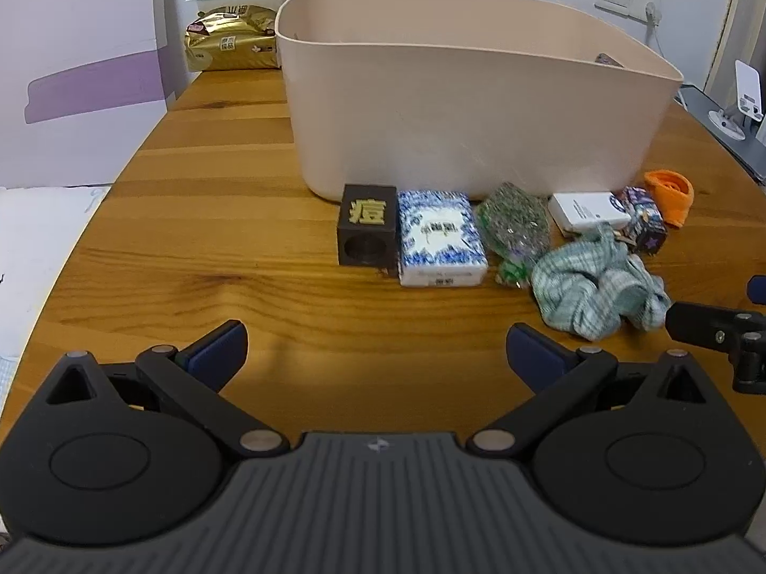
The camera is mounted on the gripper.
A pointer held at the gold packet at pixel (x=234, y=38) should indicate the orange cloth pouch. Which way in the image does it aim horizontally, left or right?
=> right
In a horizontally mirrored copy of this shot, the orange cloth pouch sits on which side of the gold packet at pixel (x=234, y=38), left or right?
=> left
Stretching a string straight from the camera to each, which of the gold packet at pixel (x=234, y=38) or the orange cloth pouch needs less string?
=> the orange cloth pouch
